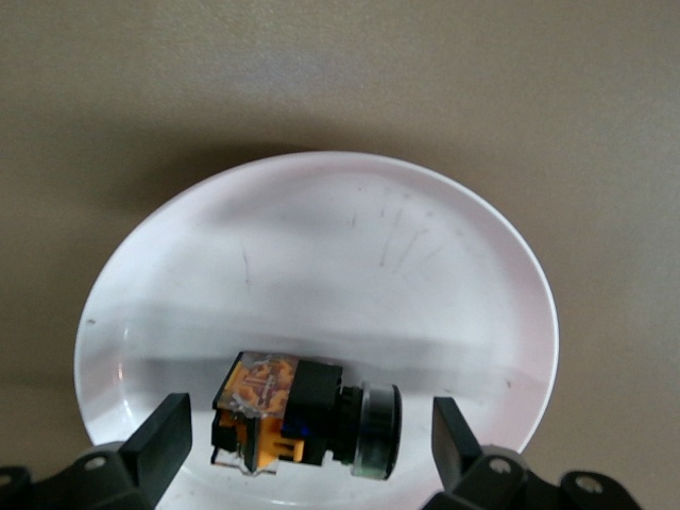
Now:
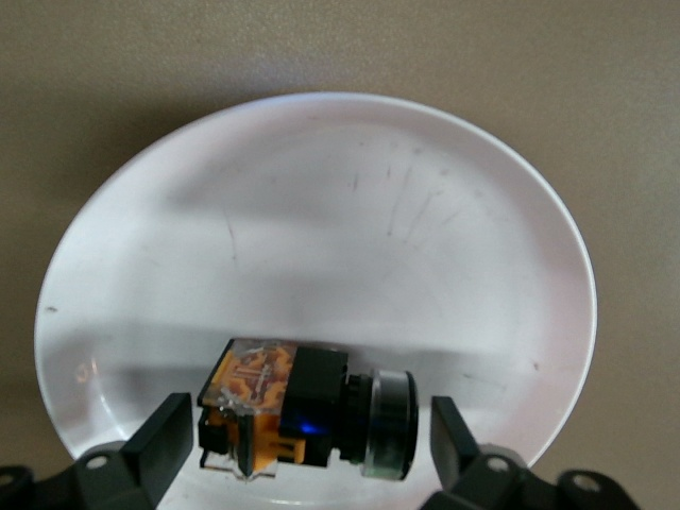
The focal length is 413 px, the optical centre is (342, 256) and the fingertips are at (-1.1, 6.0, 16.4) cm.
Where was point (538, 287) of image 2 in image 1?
[510, 315]
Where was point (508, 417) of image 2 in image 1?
[485, 427]
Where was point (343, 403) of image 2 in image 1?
[337, 410]
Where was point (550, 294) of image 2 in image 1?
[520, 322]
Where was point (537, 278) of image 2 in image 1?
[509, 308]
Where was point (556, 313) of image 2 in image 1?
[525, 339]
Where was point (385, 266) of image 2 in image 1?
[377, 291]
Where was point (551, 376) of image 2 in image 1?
[522, 393]
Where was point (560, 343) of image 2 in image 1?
[529, 365]
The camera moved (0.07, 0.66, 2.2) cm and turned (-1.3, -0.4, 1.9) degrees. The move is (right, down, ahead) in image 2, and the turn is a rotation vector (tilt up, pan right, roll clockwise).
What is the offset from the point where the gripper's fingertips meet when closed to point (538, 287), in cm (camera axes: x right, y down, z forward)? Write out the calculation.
In image 1: (510, 315)
Lens distortion: small
Without the rotation = (510, 315) rotated by (1.3, 0.4, -1.9) degrees = (515, 300)
Shift in x = 515 - 538 = -23 px
Pixels from centre = 515 - 342 = 173 px
Depth = (focal length · move right - pixels from centre · move ahead) / shift = (413 · 0.07 - 173 · 2.2) / (-23) = (28.91 - 380.6) / (-23) = -351.69 / (-23) = 15.3 cm
Right of the camera = (x - centre x) · depth / focal length = (538 - 342) · 15.3 / 413 = 7.3 cm
Down from the camera = (y - centre y) · depth / focal length = (287 - 256) · 15.3 / 413 = 1.1 cm
Offset = (right, down, depth) - fingertips = (7.3, 1.1, 15.3) - (-1.1, 6.0, 16.4) = (8.4, -4.9, -1.1) cm
Would the fingertips close on that exact spot? no
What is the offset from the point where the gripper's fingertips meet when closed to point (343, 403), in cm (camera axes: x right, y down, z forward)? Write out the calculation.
In image 1: (337, 410)
Lens distortion: small
Without the rotation = (337, 410) rotated by (1.3, 0.4, -1.9) degrees = (345, 399)
Shift in y = 399 - 403 = -4 px, too small to triangulate
Depth by eye ≈ 12.9 cm
Right of the camera = (x - centre x) · depth / focal length = (343 - 342) · 12.9 / 413 = 0.0 cm
Down from the camera = (y - centre y) · depth / focal length = (403 - 256) · 12.9 / 413 = 4.6 cm
Offset = (right, down, depth) - fingertips = (0.0, 4.6, 12.9) - (-1.1, 6.0, 16.4) = (1.1, -1.4, -3.5) cm
Would the fingertips close on that exact spot? maybe
